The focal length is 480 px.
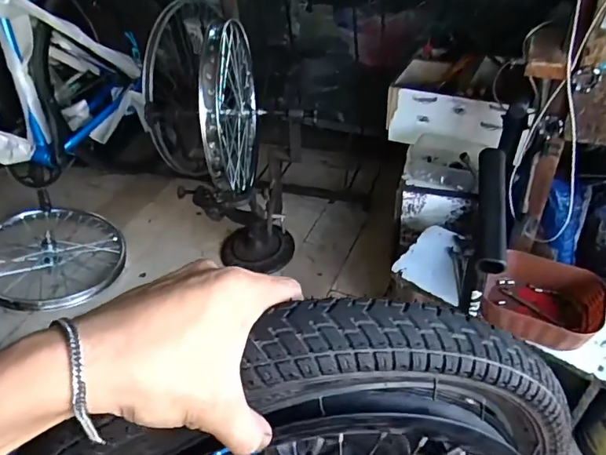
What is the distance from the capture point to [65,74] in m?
1.647

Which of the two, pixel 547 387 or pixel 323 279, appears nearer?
pixel 547 387

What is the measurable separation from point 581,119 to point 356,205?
818 mm

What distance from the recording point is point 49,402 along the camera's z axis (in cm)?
18.5

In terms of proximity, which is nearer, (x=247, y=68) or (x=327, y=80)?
(x=247, y=68)

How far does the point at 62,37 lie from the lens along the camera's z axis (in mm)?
1398

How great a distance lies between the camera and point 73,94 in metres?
1.548

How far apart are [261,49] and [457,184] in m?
0.850

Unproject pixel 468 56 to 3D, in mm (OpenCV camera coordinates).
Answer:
(414, -428, 1194)

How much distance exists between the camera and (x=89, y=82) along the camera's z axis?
1.581m

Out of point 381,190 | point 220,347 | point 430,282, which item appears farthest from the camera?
point 381,190

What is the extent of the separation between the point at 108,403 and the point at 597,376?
34.18 inches

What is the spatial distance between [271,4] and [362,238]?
0.801 metres

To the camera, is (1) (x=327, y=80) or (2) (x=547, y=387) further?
(1) (x=327, y=80)

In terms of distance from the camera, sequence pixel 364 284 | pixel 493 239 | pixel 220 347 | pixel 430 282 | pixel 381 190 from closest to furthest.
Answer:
pixel 220 347, pixel 493 239, pixel 430 282, pixel 364 284, pixel 381 190

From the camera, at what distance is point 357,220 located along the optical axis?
1509mm

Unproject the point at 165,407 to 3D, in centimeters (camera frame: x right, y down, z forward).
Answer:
(-6.0, 7.8, 20.7)

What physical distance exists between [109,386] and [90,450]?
80mm

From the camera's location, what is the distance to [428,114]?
1.191 meters

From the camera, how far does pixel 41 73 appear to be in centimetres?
133.5

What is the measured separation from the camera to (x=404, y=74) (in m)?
1.303

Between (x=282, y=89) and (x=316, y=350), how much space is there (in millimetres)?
1681

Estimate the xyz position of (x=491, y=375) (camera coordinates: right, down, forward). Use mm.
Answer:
(106, 83, 267)
